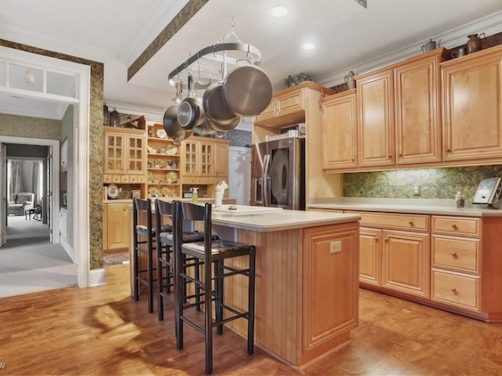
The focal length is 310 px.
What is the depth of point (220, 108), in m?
2.449
